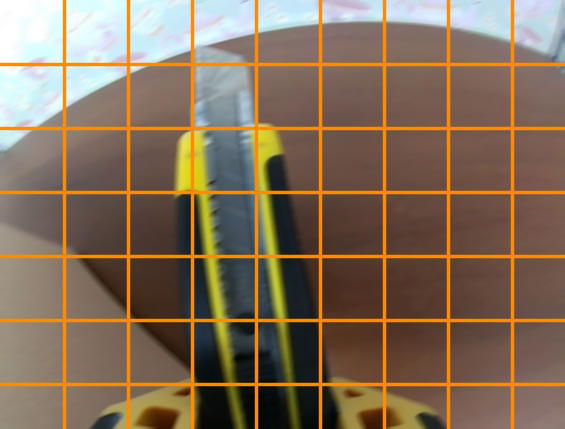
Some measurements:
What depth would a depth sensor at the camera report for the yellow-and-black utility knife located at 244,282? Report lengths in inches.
2.7 inches
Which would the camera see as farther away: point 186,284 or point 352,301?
point 352,301
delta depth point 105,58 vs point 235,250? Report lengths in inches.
10.3 inches
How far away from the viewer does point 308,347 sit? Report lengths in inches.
2.5 inches
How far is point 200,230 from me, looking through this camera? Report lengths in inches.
2.7 inches
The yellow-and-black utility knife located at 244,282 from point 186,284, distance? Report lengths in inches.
0.5 inches
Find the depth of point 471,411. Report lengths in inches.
5.3 inches
